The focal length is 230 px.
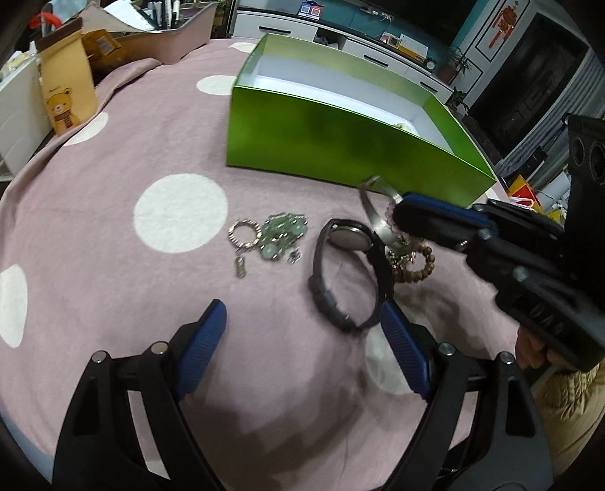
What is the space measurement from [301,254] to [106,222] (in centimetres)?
14.9

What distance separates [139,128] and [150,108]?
0.04m

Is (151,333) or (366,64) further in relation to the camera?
(366,64)

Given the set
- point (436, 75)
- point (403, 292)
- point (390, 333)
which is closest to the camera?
point (390, 333)

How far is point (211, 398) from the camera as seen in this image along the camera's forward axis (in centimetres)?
10.0

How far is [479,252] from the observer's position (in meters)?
0.08

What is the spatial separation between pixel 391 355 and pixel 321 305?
0.216ft

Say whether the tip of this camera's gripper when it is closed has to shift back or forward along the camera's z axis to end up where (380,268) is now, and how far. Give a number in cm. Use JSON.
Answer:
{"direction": "forward", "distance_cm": 3.1}

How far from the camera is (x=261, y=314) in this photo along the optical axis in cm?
13.4

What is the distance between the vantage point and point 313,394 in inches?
4.62

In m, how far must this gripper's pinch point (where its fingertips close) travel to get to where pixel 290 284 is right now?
0.02

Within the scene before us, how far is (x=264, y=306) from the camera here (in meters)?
0.14

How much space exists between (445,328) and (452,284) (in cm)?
4.8

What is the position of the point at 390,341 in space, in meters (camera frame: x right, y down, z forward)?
(0.043, 0.050, 0.100)

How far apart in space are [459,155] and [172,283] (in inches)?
13.39

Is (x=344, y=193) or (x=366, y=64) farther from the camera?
(x=366, y=64)

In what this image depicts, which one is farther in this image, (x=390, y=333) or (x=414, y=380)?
(x=390, y=333)

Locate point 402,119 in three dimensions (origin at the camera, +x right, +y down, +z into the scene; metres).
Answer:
(0.172, -0.205, 0.333)

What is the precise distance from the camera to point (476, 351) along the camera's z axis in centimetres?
16.3

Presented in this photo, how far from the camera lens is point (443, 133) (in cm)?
26.9

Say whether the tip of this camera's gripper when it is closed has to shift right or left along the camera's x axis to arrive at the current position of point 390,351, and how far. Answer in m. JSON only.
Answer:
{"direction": "right", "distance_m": 0.063}

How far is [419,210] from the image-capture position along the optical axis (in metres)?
0.10

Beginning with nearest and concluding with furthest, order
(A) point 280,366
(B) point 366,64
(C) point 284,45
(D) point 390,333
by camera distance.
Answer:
(D) point 390,333, (A) point 280,366, (C) point 284,45, (B) point 366,64

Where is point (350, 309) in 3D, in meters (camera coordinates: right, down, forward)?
(0.033, 0.048, 0.151)

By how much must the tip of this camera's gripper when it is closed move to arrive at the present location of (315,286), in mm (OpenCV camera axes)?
(9, -6, 12)

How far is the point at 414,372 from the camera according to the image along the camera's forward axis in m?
0.07

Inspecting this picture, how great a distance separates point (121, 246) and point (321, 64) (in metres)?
0.32
